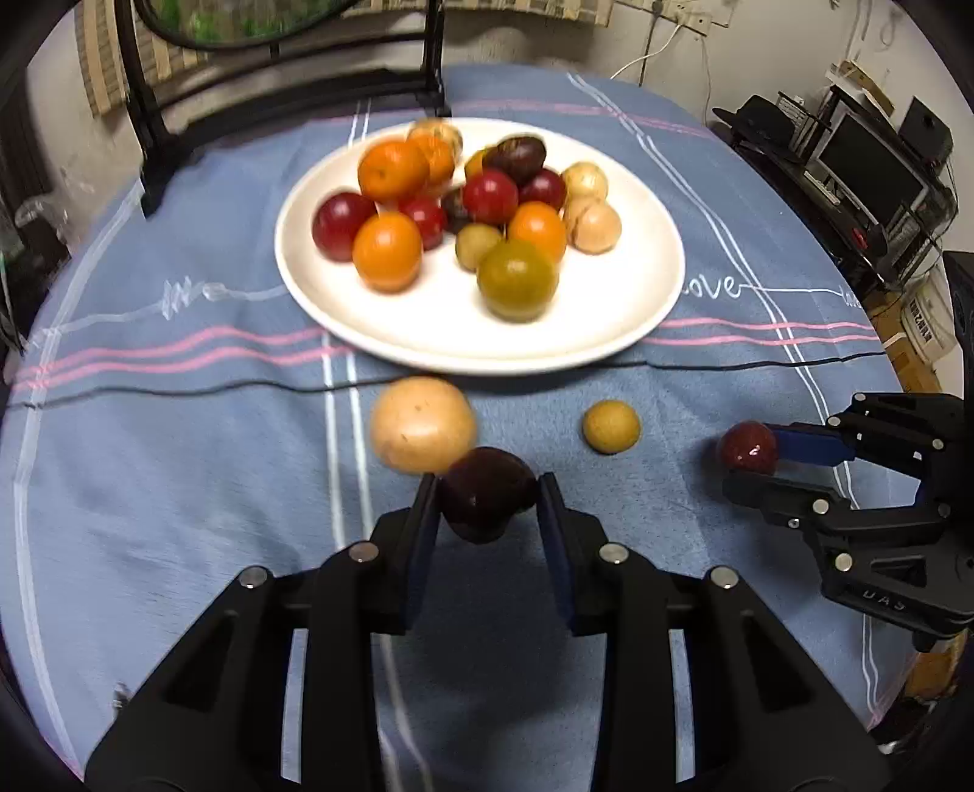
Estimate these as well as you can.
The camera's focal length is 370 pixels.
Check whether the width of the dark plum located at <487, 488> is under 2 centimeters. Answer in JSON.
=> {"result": false}
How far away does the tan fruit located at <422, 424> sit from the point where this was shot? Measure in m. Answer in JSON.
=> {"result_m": 0.143}
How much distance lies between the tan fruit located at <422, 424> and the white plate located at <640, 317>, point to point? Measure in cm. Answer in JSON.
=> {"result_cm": 12.0}
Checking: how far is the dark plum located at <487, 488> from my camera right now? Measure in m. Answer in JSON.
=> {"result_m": 0.110}
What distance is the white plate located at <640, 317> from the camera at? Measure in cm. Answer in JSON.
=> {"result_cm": 17.7}
